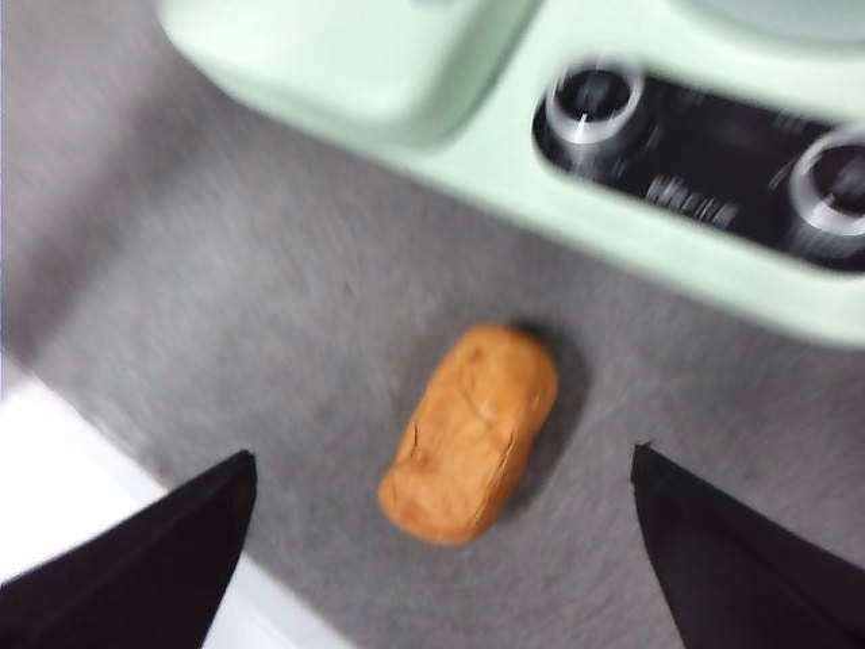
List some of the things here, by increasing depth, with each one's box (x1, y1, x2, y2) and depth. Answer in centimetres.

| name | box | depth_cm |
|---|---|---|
| mint green toy stove | [161, 0, 865, 347] | 21.1 |
| orange bread roll toy | [378, 326, 558, 545] | 22.9 |

